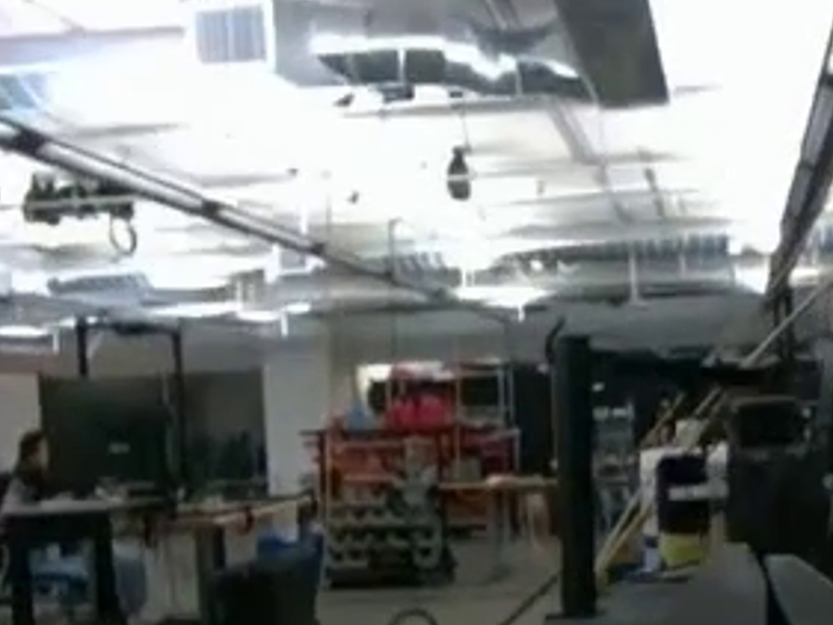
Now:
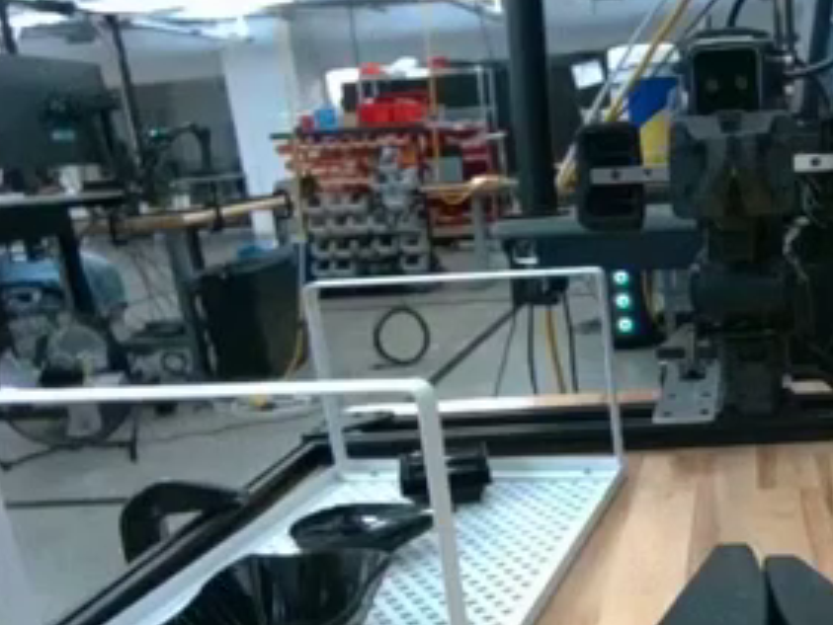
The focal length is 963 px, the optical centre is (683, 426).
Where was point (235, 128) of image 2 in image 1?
[264, 416]
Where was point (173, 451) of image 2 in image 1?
out of view
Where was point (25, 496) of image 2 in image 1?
out of view
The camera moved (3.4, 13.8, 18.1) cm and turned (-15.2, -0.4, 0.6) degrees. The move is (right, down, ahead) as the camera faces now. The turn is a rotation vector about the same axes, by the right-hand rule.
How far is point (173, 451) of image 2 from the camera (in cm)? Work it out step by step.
In image 1: out of view, so can't triangulate
Depth ~ 276.6 cm
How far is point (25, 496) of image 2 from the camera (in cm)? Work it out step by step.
In image 1: out of view, so can't triangulate
Depth ~ 264.9 cm
